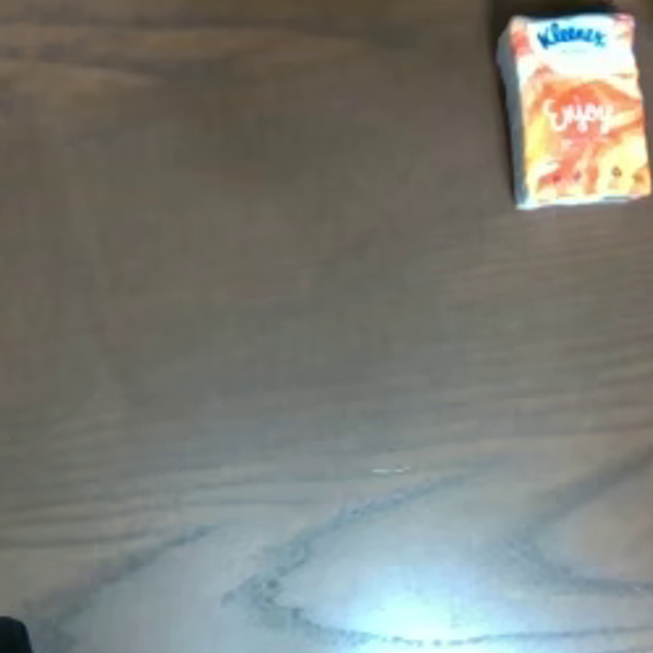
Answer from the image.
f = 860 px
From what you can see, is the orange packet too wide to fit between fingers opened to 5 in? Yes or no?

No.

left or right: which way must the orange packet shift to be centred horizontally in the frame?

Left.

